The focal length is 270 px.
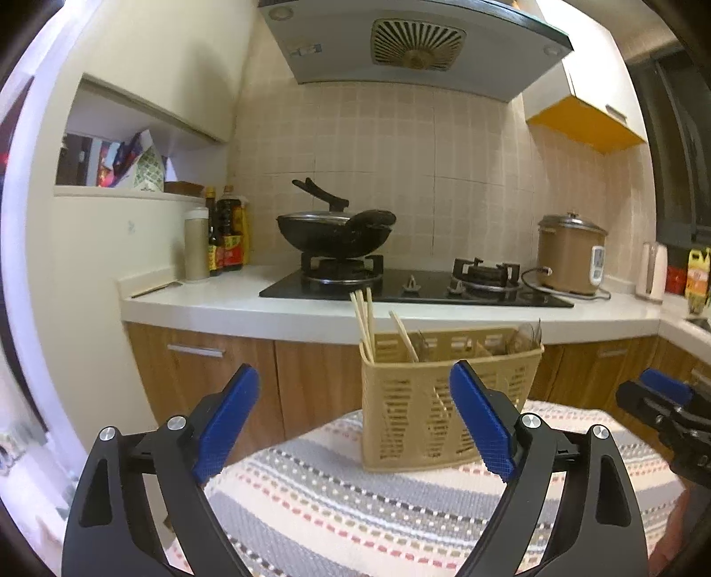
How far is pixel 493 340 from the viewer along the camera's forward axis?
0.290 metres

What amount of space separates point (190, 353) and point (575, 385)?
880mm

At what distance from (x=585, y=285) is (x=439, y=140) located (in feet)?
2.419

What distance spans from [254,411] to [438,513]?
434 mm

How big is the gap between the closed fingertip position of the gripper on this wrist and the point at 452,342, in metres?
0.194

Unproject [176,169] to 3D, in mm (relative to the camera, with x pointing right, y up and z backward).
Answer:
(-782, 541, -914)

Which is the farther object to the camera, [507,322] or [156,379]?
[156,379]

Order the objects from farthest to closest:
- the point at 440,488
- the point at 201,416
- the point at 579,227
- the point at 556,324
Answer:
the point at 579,227 → the point at 556,324 → the point at 440,488 → the point at 201,416

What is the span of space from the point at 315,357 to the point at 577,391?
2.084 ft

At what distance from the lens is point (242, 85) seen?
0.849 m

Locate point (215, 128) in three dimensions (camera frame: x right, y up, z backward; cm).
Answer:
(-51.7, 60.9, -77.7)

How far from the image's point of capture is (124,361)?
46.0 centimetres

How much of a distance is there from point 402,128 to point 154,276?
3.163ft

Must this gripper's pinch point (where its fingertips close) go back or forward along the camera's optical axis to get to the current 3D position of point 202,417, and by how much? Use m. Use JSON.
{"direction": "back", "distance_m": 0.060}

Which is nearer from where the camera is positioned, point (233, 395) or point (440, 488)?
point (233, 395)

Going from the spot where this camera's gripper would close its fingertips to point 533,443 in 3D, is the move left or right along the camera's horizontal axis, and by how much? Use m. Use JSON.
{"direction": "right", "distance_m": 0.050}

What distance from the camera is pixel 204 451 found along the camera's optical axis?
6.0 cm

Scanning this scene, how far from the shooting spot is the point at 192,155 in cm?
89.6

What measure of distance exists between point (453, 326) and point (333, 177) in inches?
29.40

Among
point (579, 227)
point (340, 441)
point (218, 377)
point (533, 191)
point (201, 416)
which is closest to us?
point (201, 416)

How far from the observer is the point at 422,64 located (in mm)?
657

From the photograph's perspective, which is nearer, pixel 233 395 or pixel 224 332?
pixel 233 395

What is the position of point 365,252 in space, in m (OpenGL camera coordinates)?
(0.027, 0.106, -0.693)

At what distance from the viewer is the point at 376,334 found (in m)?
0.281

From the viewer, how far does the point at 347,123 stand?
0.893m

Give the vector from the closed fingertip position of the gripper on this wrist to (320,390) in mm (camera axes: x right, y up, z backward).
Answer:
(-65, -147, -359)

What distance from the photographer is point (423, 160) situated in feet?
3.007
